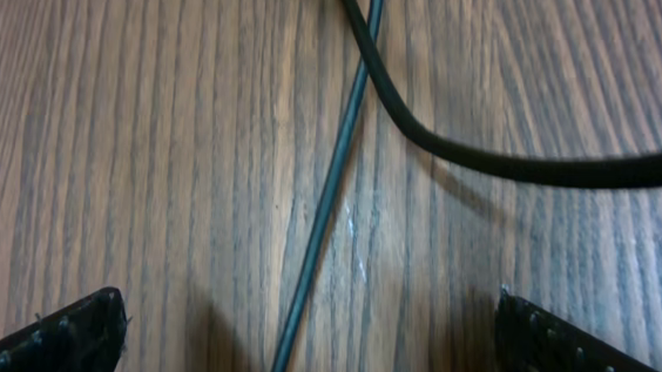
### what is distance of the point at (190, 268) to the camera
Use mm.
127 millimetres from the camera.

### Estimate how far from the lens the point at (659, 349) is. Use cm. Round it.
It's roughly 9 centimetres from the lens.

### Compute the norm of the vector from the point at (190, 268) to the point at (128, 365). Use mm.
Approximately 37 millimetres.

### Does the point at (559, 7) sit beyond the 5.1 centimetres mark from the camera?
yes

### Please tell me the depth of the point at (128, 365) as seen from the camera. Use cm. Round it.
12 centimetres from the camera.

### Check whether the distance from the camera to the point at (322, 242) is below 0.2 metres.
yes

